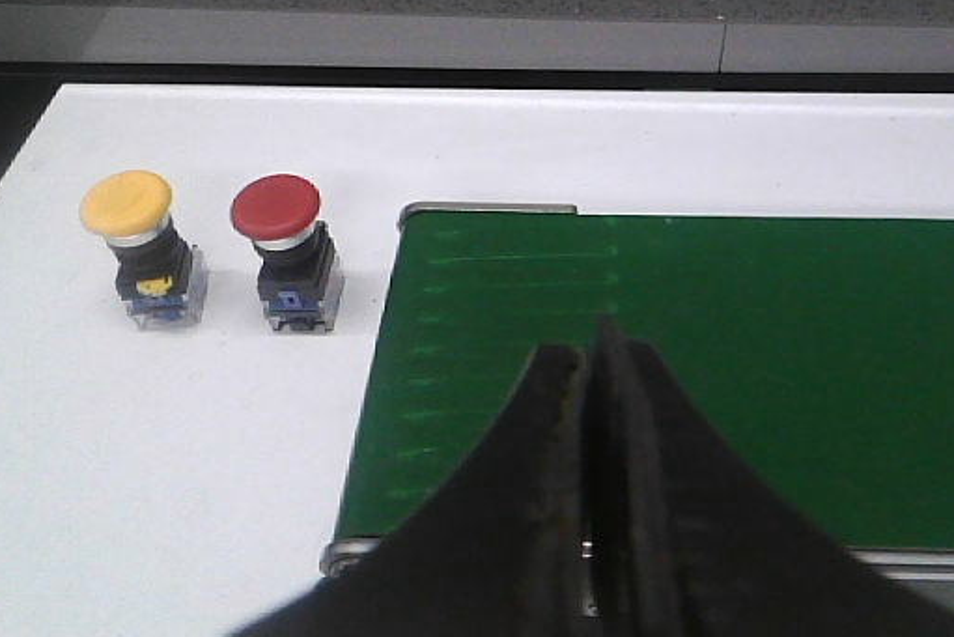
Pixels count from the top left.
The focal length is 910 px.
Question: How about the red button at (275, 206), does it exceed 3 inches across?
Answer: No.

